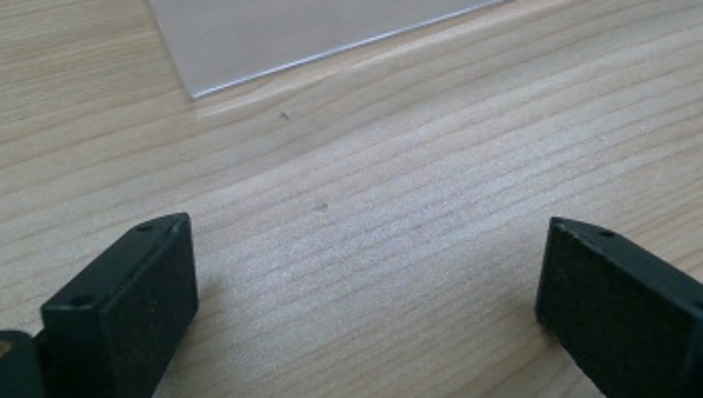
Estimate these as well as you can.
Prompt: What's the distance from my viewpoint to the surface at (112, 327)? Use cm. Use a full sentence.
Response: From the viewpoint of this photo, the surface at (112, 327) is 6 centimeters away.

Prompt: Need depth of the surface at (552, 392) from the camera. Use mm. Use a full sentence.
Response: From the lens, the surface at (552, 392) is about 127 millimeters away.

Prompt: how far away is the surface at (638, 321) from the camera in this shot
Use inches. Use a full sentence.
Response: In camera coordinates, the surface at (638, 321) has a depth of 3 inches.

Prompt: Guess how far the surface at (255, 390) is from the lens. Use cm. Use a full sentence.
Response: The distance from the camera to the surface at (255, 390) is 12 centimeters.

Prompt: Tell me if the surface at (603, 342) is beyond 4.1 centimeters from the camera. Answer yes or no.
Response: Yes.

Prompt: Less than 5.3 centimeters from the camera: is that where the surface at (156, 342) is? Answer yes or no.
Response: No.

